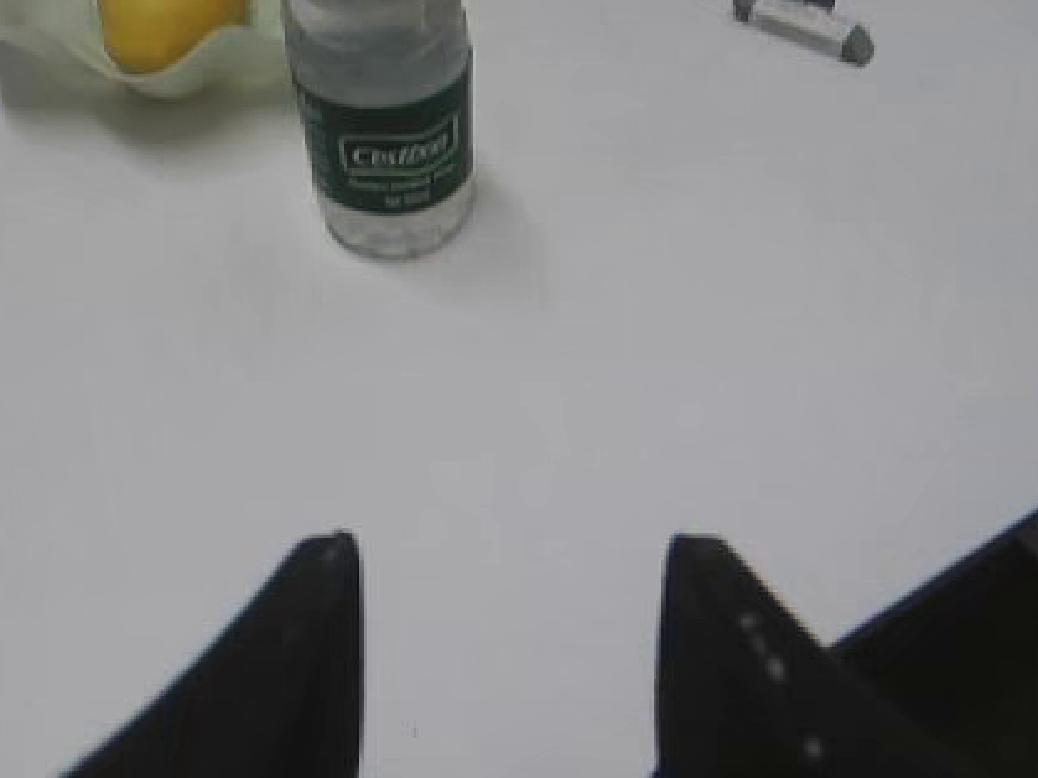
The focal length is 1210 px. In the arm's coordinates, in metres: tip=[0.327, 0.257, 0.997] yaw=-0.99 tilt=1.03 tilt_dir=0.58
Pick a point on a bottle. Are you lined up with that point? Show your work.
Bottle: pixel (372, 8)
Spot straight below the gripper: below the image
Error right in the image: about -0.037 m
Error up in the image: about 0.257 m
Image right, in the arm's axes = (cos(yaw), sin(yaw)) = (cos(-0.99), sin(-0.99)) = (0.549, -0.836)
Image up, in the arm's axes = (-sin(yaw), cos(yaw)) = (0.836, 0.549)
Move = error right * image right + error up * image up = -0.037 * (0.549, -0.836) + 0.257 * (0.836, 0.549) = (0.195, 0.172) m
Target = tip + move = (0.327, 0.257) + (0.195, 0.172) = (0.522, 0.429) m
Distance to move = sqrt(0.195^2 + 0.172^2) = 0.260 m
Lined up (within 0.02 m)? 0.260 >= 0.02, so no
